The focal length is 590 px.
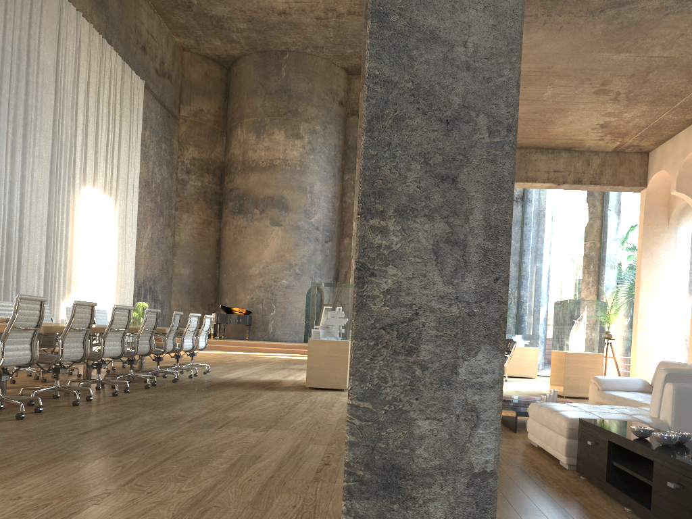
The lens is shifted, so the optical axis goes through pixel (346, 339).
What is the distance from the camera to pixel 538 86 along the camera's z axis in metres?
6.96

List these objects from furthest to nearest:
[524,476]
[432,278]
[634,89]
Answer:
[634,89] → [524,476] → [432,278]

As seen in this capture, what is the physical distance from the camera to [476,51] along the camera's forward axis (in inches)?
67.0

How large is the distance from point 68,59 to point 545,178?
40.5 feet

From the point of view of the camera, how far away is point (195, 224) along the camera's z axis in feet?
78.2

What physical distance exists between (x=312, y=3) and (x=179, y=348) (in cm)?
1494

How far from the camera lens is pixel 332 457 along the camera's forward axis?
13.1 ft

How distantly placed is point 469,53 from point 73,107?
16114mm

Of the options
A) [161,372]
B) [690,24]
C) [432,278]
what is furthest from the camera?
[161,372]

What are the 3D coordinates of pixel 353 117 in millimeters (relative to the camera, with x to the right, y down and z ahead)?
(324, -9241, 24734)

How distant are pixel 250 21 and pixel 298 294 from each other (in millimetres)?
9799

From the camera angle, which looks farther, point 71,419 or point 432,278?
point 71,419

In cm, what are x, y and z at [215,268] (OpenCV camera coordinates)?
(-543, -297, 2479)

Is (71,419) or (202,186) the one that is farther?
(202,186)

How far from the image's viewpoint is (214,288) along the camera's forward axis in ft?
81.2

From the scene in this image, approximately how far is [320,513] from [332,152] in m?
22.7

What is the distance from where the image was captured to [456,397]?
171cm

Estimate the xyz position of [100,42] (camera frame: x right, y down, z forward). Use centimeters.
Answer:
(-676, -819, 1634)

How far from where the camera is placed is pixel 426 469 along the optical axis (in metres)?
1.72

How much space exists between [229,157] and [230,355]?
10637 millimetres

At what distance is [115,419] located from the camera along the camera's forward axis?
201 inches

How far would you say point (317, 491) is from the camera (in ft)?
10.3
